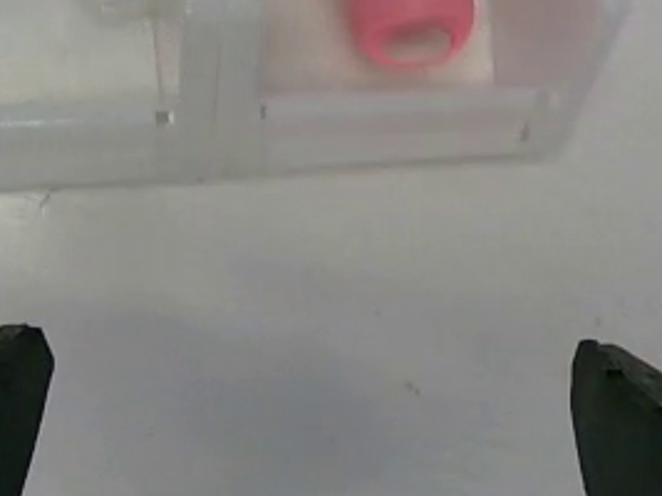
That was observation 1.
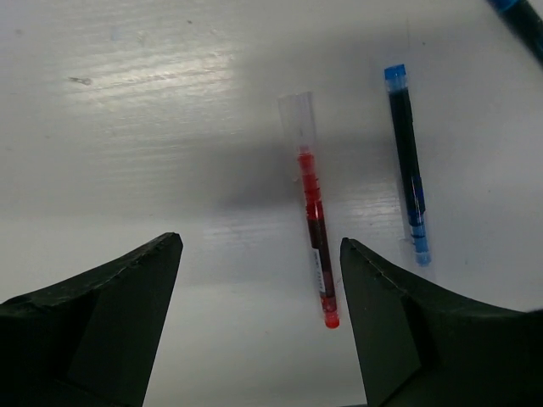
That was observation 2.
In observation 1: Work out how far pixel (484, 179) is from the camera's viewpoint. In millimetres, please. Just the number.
356

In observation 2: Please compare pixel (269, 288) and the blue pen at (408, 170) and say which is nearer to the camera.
blue pen at (408, 170)

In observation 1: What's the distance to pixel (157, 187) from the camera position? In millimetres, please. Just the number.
328

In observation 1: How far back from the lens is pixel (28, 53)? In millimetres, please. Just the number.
315

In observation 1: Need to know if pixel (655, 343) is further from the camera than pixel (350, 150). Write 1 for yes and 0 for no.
1

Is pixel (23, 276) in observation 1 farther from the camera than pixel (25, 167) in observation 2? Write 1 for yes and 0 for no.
1

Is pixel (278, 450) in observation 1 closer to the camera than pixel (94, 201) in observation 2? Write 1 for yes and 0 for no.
0

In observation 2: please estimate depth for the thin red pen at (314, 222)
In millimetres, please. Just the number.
185

